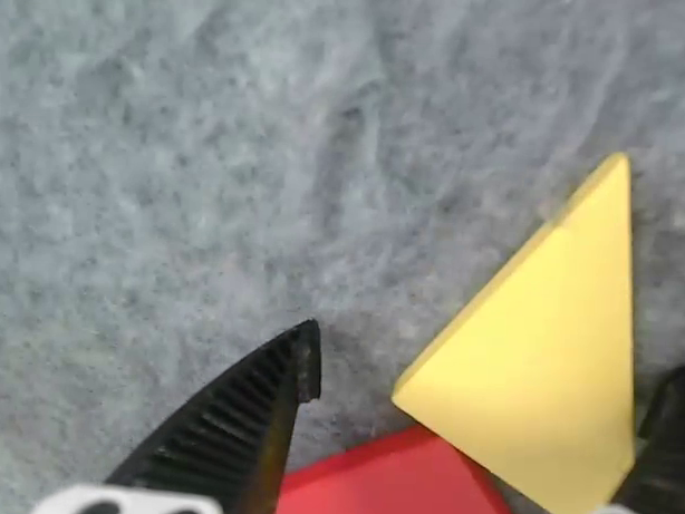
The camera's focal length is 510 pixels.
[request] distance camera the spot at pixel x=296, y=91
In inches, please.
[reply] 4.1
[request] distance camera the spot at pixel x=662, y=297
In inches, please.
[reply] 4.2
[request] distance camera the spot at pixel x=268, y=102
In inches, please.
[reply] 4.2
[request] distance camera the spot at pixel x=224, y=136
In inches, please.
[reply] 4.4
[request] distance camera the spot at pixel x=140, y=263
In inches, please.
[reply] 5.2
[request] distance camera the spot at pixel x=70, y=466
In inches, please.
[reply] 6.8
